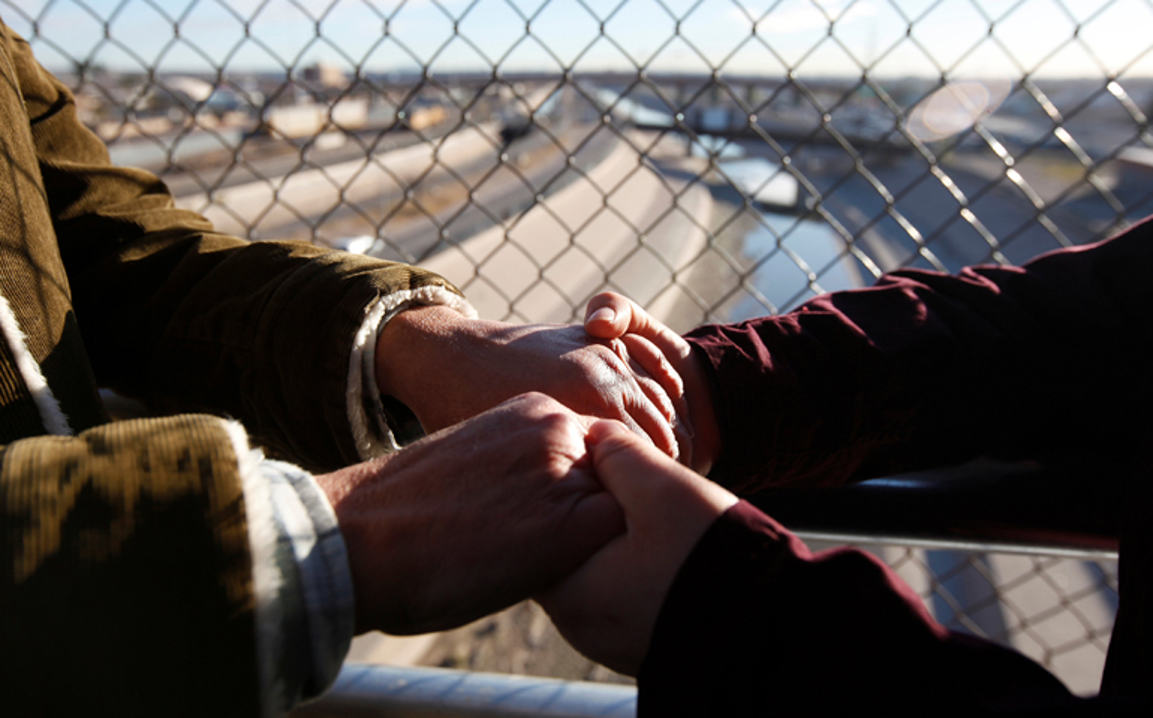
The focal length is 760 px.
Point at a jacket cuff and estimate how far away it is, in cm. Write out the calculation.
Location: (363, 373)
Endpoints: (361, 459), (412, 289)
Size in pixels = √((412 - 361)² + (459 - 289)²) = 177 px
Actual size ≈ 12.0 cm
Depth = focal length · actual size / size in pixels = 760 · 12.0 / 177 = 51.5 cm
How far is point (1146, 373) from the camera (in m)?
0.53
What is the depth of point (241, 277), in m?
0.54
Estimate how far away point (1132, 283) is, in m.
0.54
